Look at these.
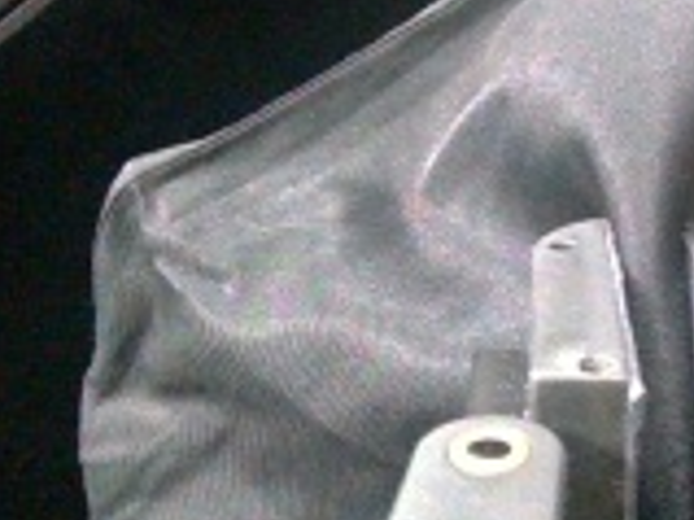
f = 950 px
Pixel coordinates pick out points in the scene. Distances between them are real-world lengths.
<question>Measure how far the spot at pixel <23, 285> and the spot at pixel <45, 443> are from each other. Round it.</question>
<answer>around 0.18 meters</answer>
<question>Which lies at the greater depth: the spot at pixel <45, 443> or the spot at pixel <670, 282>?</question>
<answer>the spot at pixel <45, 443></answer>
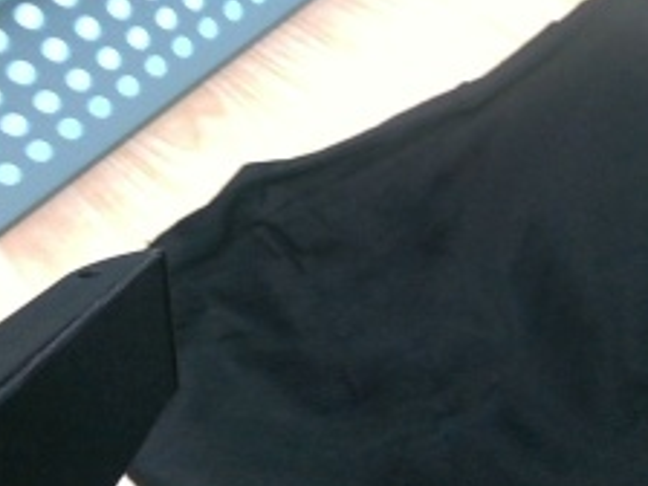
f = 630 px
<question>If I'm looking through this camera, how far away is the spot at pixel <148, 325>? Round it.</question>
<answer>around 0.09 meters</answer>
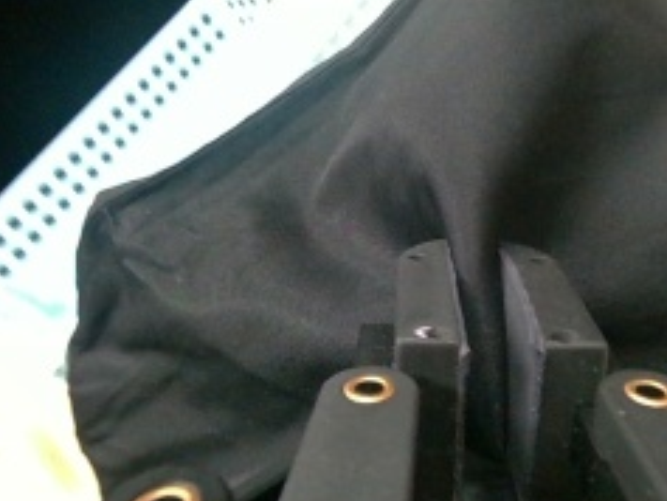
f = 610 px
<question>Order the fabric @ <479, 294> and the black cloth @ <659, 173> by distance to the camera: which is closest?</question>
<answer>the fabric</answer>
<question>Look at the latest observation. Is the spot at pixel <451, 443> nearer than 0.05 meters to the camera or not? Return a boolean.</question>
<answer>false</answer>
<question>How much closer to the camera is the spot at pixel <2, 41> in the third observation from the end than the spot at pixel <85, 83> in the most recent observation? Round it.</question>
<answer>0.17 meters</answer>
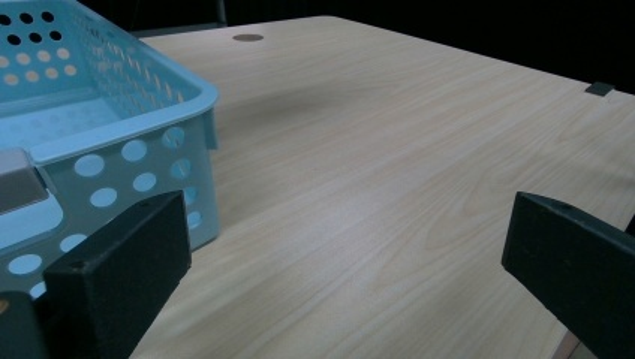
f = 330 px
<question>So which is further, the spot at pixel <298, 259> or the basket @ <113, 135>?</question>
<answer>the spot at pixel <298, 259></answer>
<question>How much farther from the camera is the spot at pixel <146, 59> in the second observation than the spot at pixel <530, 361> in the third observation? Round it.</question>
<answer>0.20 meters</answer>
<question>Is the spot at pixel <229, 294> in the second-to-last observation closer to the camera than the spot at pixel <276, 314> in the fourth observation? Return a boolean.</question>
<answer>false</answer>
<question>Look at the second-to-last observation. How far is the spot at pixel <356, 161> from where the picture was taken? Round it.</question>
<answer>around 0.17 meters</answer>
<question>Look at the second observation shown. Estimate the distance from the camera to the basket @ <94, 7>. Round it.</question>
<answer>around 0.26 meters</answer>
